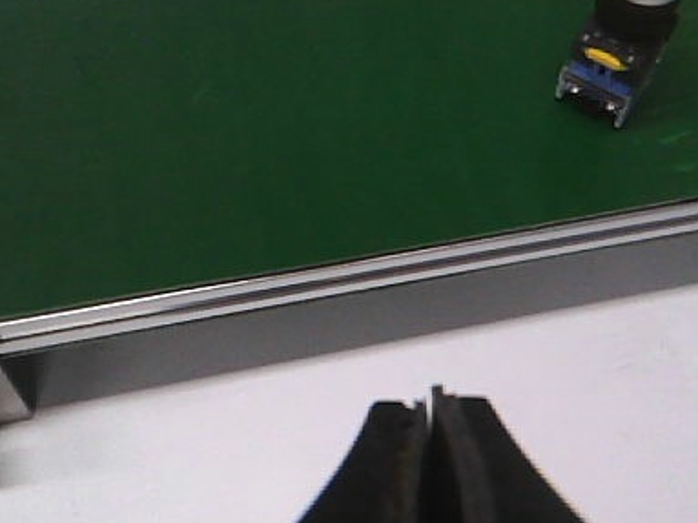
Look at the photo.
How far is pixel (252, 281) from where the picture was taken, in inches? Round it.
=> 12 inches.
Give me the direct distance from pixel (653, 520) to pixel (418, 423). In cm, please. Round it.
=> 26 centimeters.
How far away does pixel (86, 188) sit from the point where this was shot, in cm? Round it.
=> 33 centimeters.
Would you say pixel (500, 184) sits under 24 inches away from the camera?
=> Yep.
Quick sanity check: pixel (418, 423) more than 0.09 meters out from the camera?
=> Yep.
